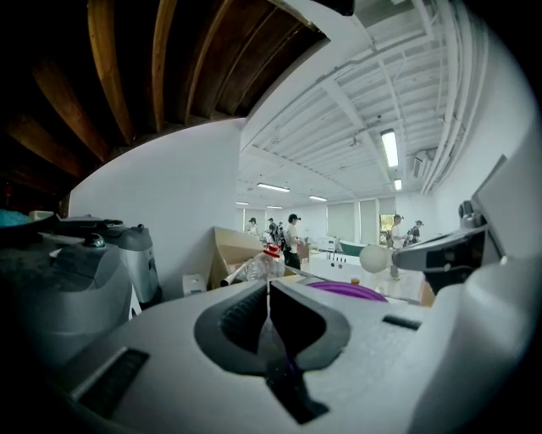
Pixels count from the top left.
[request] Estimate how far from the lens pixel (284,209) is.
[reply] 20.1 feet
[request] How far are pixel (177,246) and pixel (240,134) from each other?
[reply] 4.8 feet
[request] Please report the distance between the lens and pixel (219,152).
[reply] 4.2 feet
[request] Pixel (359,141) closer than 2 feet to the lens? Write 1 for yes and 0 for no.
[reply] 0
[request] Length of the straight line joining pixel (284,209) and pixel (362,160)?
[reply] 13.5 feet
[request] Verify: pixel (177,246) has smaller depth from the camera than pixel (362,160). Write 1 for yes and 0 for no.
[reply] 1
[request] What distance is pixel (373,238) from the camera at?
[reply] 14.2 feet
